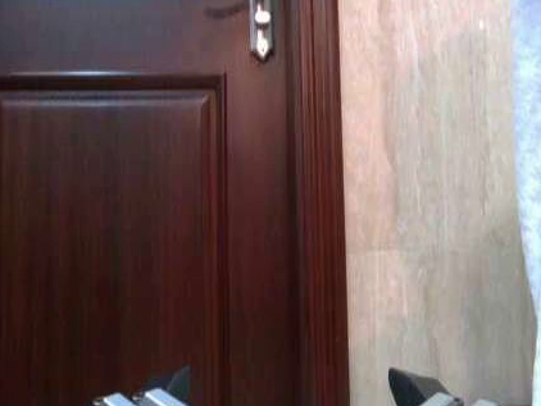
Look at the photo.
### What's the distance to the door at pixel (110, 247) from the camera position in millimetres?
768 mm

### What is the distance between the camera and the surface at (171, 51) in millimetres?
812 mm

### Distance between the surface at (7, 140) and the door at pixel (110, 247) please
Answer in millimetres.
240 mm

### Estimate depth: the surface at (362, 21). Answer in millimetres.
742 mm

### Please tell me the depth of the surface at (95, 183) as seen from the camera. Answer in millimetres.
775 mm

### Quick one: depth of the surface at (505, 375) in millimetres?
692 mm

### How far does the camera sit from the surface at (295, 347) in millimetres?
733 mm

